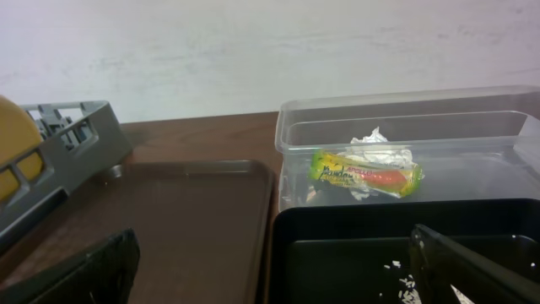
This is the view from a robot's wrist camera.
hmm, the black tray at (336,243)... left of my hand or right?
[A] right
[B] left
[A]

Would a 30 centimetres advance of the TCP along its approach vector fall short of the black tray at (336,243)?
[A] Yes
[B] No
[B]

